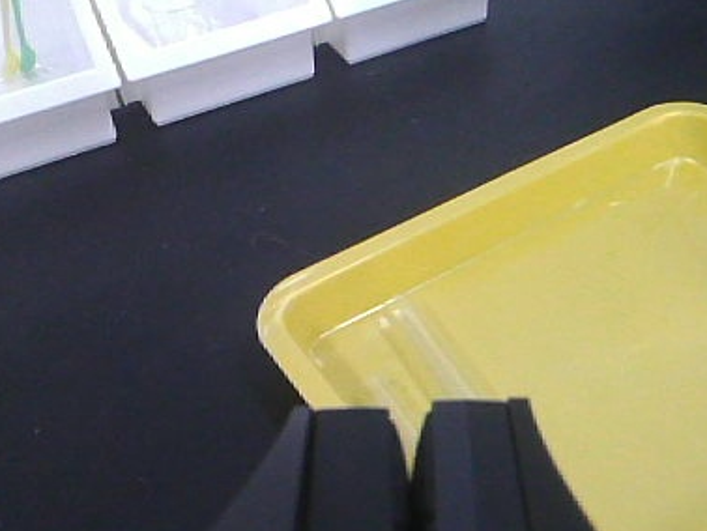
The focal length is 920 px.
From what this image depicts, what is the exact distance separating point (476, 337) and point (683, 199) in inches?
6.68

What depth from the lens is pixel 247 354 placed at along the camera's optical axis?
0.496 metres

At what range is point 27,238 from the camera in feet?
1.948

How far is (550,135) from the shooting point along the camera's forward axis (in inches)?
24.25

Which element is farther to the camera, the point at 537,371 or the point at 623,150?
the point at 623,150

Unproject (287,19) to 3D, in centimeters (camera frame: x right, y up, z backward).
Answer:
(-4.6, 17.4, -65.1)

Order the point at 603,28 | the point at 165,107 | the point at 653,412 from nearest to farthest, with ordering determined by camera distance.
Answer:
the point at 653,412 < the point at 165,107 < the point at 603,28

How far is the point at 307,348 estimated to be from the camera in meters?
0.489

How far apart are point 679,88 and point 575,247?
0.192 m

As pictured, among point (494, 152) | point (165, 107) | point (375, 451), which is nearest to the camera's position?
point (375, 451)

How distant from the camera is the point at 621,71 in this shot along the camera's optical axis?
2.193 ft

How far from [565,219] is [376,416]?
0.454 metres

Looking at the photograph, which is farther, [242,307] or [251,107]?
[251,107]

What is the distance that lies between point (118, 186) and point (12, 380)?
16.9 centimetres

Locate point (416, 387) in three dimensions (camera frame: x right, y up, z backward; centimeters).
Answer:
(3.2, -6.2, -46.6)

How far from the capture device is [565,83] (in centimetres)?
66.5

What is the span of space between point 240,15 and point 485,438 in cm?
71.8

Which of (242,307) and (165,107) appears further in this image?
(165,107)

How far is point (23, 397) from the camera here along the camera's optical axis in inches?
19.40

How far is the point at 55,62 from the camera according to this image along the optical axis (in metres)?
0.707

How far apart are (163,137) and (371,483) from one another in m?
0.589

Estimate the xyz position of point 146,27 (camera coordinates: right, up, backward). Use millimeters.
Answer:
(-172, 200, -780)

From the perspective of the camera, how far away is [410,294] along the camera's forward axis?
0.516 meters
